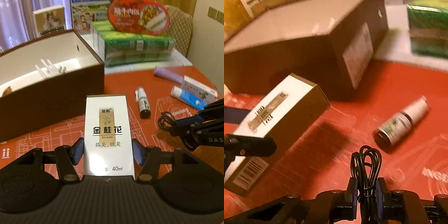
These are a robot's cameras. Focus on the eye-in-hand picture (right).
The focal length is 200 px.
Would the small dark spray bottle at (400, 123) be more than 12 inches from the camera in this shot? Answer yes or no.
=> No
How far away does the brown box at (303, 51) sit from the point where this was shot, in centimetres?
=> 26 centimetres
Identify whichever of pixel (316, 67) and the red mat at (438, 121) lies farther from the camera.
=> Pixel (316, 67)
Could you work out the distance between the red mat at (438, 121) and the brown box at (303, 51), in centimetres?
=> 20 centimetres
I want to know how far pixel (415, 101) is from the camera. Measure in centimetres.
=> 27 centimetres
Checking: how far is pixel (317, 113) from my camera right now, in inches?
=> 9 inches
